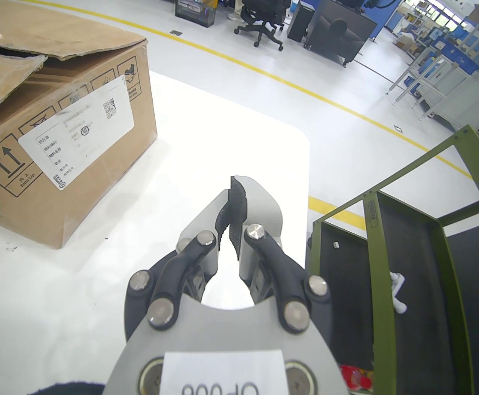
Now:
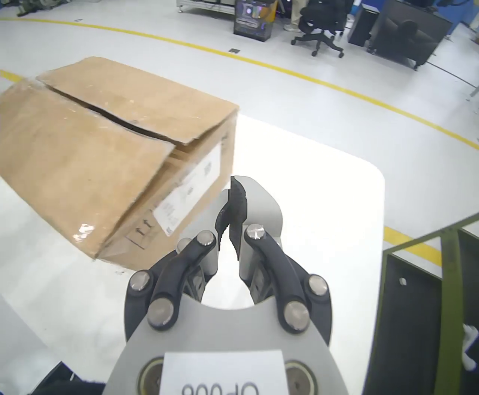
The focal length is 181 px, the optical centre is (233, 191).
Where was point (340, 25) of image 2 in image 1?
[280, 19]
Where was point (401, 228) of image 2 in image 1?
[334, 202]
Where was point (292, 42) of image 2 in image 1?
[235, 31]
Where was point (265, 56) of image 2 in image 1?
[207, 41]
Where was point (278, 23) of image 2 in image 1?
[222, 12]
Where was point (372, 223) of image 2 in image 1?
[299, 179]
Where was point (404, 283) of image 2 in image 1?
[337, 246]
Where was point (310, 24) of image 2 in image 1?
[252, 15]
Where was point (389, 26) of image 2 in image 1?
[323, 24]
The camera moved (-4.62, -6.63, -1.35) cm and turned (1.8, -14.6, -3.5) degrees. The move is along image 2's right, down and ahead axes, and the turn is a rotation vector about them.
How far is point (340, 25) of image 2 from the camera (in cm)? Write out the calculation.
Same point in image 1: (280, 19)
Lens distortion: too large to triangulate
Depth ≈ 193.8 cm
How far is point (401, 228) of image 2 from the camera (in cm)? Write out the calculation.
Same point in image 1: (334, 202)
Lens distortion: too large to triangulate
Depth ≈ 103.0 cm
